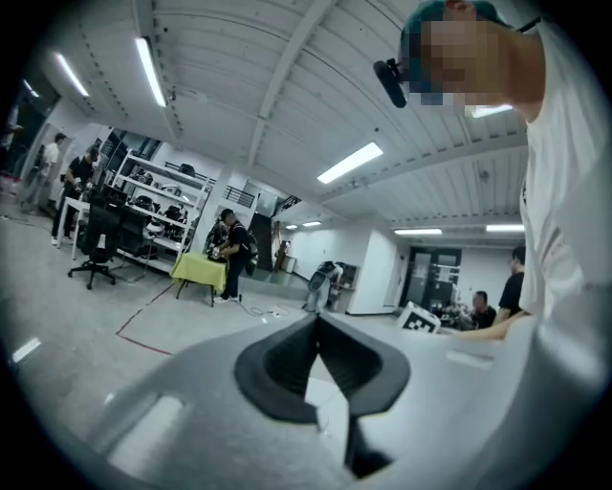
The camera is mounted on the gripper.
Question: how far past the surface at (262, 287) is the surface at (265, 233), depth-wise
A. 3.0 m
B. 1.2 m
C. 1.9 m
Answer: A.

Question: How far away from the viewer does the surface at (359, 176) sit?
A. 11.8 m
B. 2.6 m
C. 1.2 m
D. 5.6 m
Answer: B.

Question: Range to the surface at (187, 277)?
A. 0.7 m
B. 1.6 m
C. 3.5 m
Answer: B.

Question: Please tell me the depth of the surface at (397, 262) as seen from the camera.
A. 4.5 m
B. 2.1 m
Answer: A.

Question: Estimate the distance that separates the surface at (397, 262) and the surface at (265, 233).
A. 1.2 m
B. 5.4 m
C. 2.6 m
Answer: B.

Question: Next: the surface at (193, 172) or the surface at (431, 229), which is closer to the camera?
A. the surface at (431, 229)
B. the surface at (193, 172)
Answer: B.

